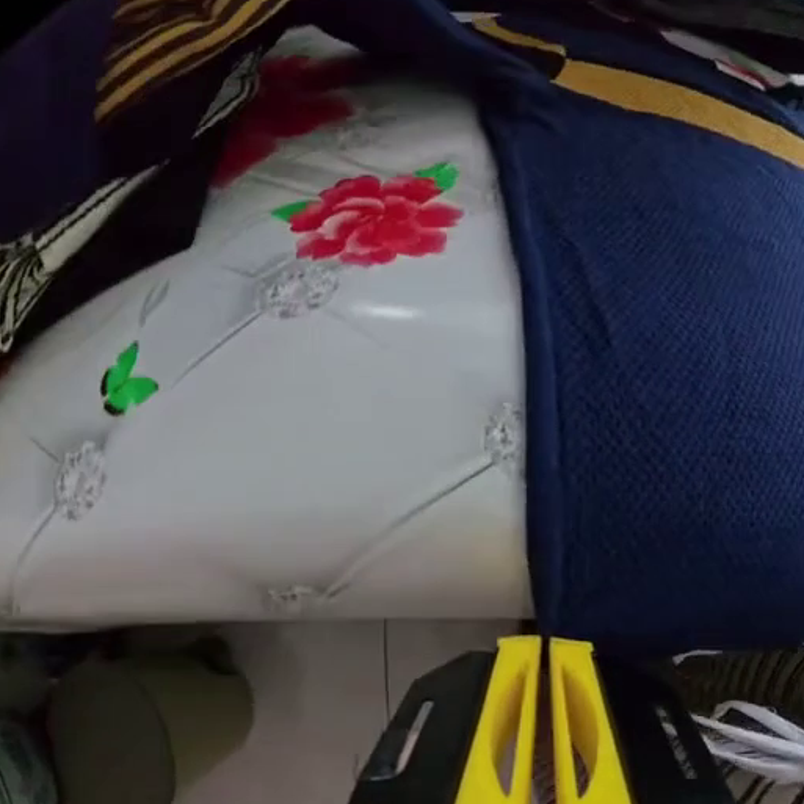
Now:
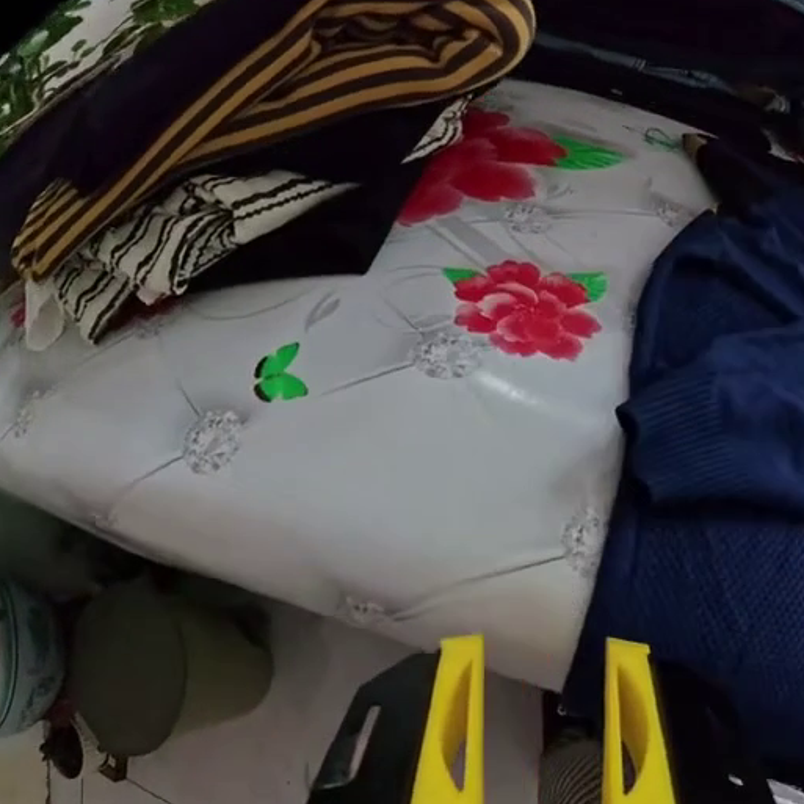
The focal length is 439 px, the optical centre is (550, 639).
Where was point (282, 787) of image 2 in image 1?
[300, 801]
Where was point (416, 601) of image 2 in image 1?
[343, 567]
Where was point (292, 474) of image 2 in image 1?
[168, 480]
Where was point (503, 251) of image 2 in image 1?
[334, 173]
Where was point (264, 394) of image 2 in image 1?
[115, 408]
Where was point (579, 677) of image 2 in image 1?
[539, 592]
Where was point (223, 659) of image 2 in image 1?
[196, 699]
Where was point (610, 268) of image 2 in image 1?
[456, 155]
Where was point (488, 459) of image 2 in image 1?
[374, 386]
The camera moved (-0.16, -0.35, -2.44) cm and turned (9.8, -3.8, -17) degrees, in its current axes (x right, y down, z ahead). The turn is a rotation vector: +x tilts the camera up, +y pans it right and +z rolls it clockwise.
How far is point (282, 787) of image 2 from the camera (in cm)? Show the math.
Match in image 1: (300, 801)
Lens distortion: too large to triangulate
Depth ≈ 88.8 cm
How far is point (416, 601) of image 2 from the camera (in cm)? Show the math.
Match in image 1: (343, 567)
Lens distortion: too large to triangulate
Depth ≈ 18.8 cm
